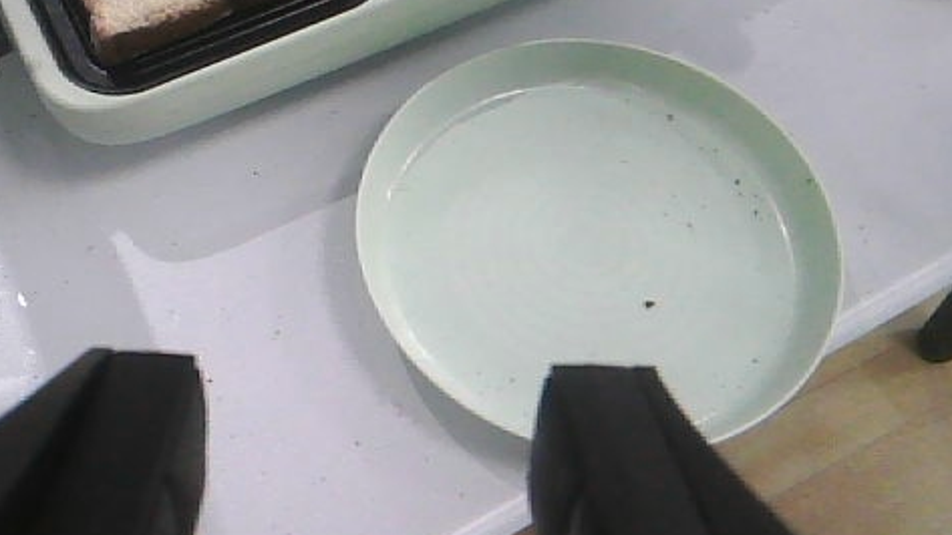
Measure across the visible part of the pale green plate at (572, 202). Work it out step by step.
Real size ≈ 18.2 cm
Edge pixels: (356, 234), (835, 244)
Size in pixels = √((835 - 356)² + (244 - 234)²) = 479 px
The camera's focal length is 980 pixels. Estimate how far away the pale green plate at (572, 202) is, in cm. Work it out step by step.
Depth = focal length × real size / size in pixels = 980 × 18.2 / 479 = 37.2 cm
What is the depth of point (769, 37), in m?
0.458
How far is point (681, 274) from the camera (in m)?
0.386
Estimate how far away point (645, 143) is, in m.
0.419
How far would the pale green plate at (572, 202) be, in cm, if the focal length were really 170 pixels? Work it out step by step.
Depth = focal length × real size / size in pixels = 170 × 18.2 / 479 = 6.5 cm
